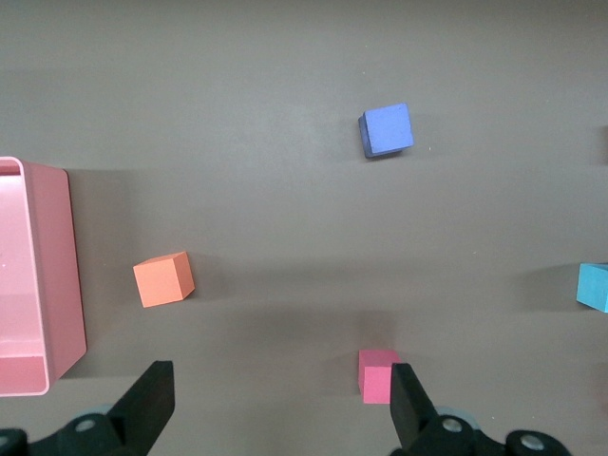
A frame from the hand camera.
how much to move the arm left or right and up or down so it lines up with the blue block at (385, 127)
(in inches) 4.6 to the right and 6.9 up
Determine how far the end effector tips are from the resting block at (374, 363). (in inches) 16.7
Camera-to-blue block at (385, 127) range? (in inches) 19.7
